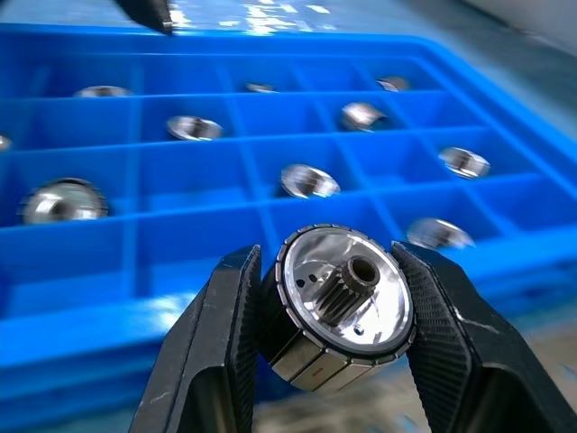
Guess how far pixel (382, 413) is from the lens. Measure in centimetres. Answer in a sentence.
Pixel (382, 413) sits 14.0 cm from the camera.
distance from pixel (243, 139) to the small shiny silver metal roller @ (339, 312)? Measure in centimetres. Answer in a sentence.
The straight-line distance between pixel (243, 139) and the small shiny silver metal roller @ (339, 312) is 13.6 cm.
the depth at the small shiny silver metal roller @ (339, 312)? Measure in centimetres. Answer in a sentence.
The range from the camera to the small shiny silver metal roller @ (339, 312) is 7.6 cm.
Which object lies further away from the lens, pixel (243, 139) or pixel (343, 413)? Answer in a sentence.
Of pixel (243, 139) and pixel (343, 413), the one sitting further away is pixel (243, 139).
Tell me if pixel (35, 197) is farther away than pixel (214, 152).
Nope
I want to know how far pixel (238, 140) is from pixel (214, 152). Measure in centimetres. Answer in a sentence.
The vector from pixel (238, 140) to pixel (214, 152) has a length of 1.5 cm.
